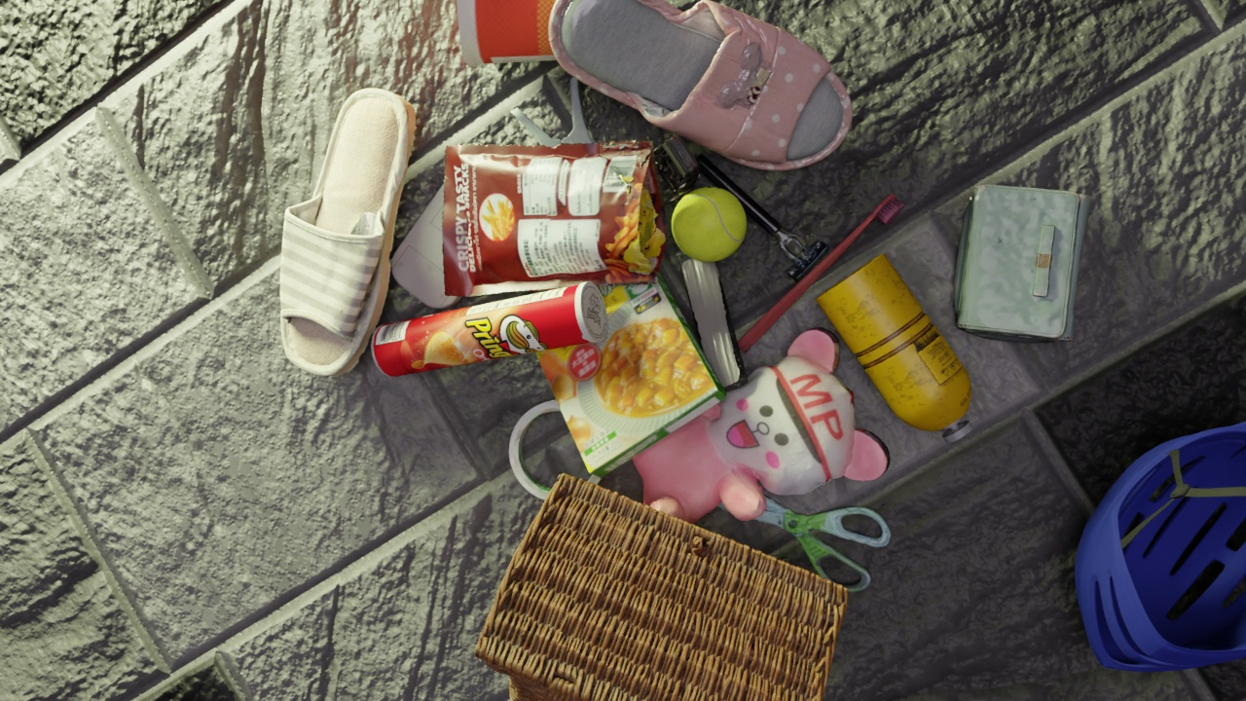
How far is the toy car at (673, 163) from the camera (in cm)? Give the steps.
Edges: (665, 135), (689, 191)
Actual span across the view ≈ 5.3 cm
Apparent span = √((689 − 665)² + (191 − 135)²) = 61 px
Focal length ≈ 890 px
Distance = focal length × actual span / apparent span = 890 × 5.3 / 61 = 77.3 cm
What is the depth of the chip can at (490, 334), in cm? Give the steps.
Edges: (372, 348), (606, 311)
Actual span across the view ≈ 21.0 cm
Apparent span = √((606 − 372)² + (348 − 311)²) = 237 px
Distance = focal length × actual span / apparent span = 890 × 21.0 / 237 = 78.9 cm
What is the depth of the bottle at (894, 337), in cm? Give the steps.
Edges: (848, 275), (962, 436)
Actual span across the view ≈ 16.8 cm
Apparent span = √((962 − 848)² + (436 − 275)²) = 197 px
Distance = focal length × actual span / apparent span = 890 × 16.8 / 197 = 75.9 cm
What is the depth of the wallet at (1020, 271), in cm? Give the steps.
Edges: (1021, 186), (1021, 338)
Actual span across the view ≈ 12.9 cm
Apparent span = 338 − 186 = 152 px
Distance = focal length × actual span / apparent span = 890 × 12.9 / 152 = 75.5 cm
